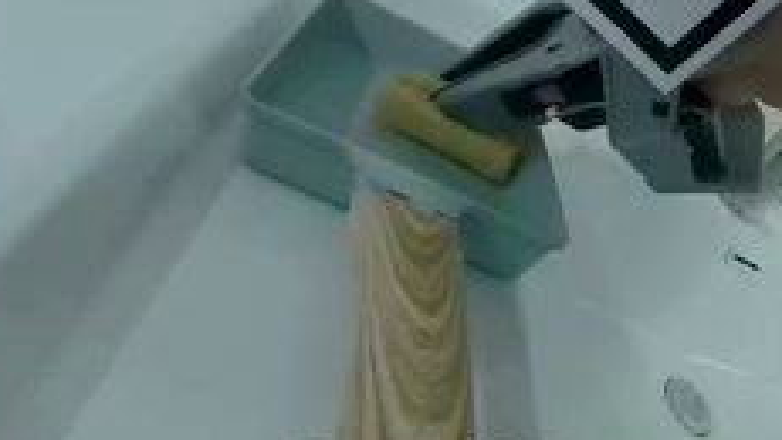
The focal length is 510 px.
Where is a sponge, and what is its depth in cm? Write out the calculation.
Pixel: (404, 110)
Endpoints: (384, 89), (520, 157)
Span in pixels = √((520 − 384)² + (157 − 89)²) = 152 px
Real span ≈ 9.2 cm
Depth = focal length × real span / span in pixels = 510 × 9.2 / 152 = 30.9 cm
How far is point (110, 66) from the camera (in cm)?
55.0
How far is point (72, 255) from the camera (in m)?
0.15
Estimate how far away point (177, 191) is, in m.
0.20
